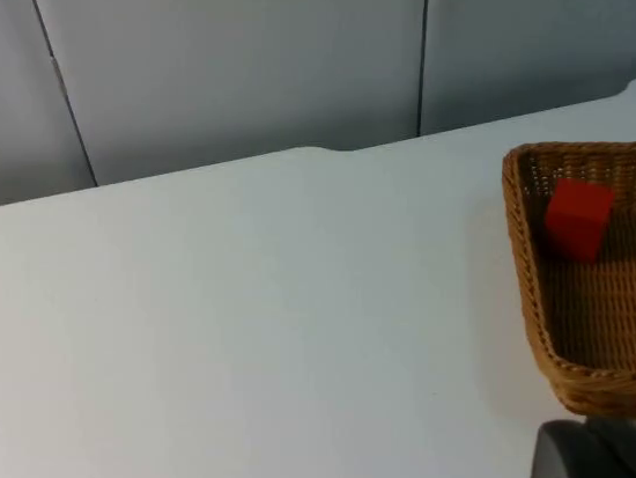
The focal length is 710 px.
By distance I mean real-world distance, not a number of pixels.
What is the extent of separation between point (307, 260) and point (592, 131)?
0.366 m

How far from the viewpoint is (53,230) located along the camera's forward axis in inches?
29.21

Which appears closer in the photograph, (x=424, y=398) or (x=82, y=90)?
(x=424, y=398)

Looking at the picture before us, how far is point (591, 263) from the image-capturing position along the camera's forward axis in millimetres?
638

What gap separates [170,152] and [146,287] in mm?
205

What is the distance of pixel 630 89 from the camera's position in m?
0.853

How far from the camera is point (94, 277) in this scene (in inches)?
26.83

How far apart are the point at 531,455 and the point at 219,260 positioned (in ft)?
1.101

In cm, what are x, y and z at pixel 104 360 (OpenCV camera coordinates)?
(-18.0, 10.3, 60.0)

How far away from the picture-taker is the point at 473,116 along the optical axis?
88.5 centimetres

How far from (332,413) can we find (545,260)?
0.250 meters

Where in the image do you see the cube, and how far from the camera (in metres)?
[578,219], 0.616 metres

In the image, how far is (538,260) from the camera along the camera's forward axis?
0.643 metres

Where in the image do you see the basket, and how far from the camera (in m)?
(520, 240), 0.591 m

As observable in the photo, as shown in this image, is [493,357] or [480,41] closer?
[493,357]

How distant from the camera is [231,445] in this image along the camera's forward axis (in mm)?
526

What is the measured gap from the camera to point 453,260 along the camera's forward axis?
657 mm

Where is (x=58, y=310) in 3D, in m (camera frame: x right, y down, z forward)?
(-0.237, 0.066, 0.651)

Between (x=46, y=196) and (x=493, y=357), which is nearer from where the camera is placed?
(x=493, y=357)
